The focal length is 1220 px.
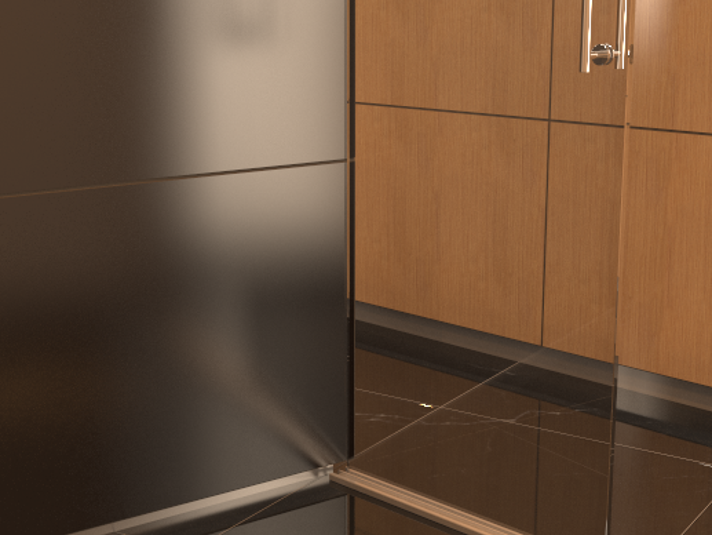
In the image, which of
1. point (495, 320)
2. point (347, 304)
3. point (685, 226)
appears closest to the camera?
point (495, 320)

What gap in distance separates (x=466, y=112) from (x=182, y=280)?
84 centimetres

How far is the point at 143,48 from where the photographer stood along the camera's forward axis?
2951mm

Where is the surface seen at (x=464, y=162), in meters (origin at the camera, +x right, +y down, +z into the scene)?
(0.27, -0.26, 3.07)

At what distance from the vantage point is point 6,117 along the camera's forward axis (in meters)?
2.78

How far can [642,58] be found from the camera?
4.04 meters

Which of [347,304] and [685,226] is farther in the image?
[685,226]

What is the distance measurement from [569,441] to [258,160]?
1.07 m

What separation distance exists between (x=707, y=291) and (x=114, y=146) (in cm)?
207

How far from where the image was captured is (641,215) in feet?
13.6

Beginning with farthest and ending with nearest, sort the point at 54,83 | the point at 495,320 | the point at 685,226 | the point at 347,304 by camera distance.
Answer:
the point at 685,226
the point at 347,304
the point at 495,320
the point at 54,83

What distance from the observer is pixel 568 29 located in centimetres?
280

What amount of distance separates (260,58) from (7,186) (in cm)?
74

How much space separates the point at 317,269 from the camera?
3.38 m

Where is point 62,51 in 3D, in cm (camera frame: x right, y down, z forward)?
(-69, -51, 283)

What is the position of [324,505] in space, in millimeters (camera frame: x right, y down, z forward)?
(-89, 657, 3391)

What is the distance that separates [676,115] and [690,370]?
2.78ft

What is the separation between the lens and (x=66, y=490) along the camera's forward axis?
305 centimetres

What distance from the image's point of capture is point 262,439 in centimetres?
338

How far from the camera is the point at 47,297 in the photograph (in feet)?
9.60

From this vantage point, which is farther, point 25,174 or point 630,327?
point 630,327

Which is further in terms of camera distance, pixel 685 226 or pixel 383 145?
pixel 685 226

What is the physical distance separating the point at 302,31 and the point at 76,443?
3.97 ft
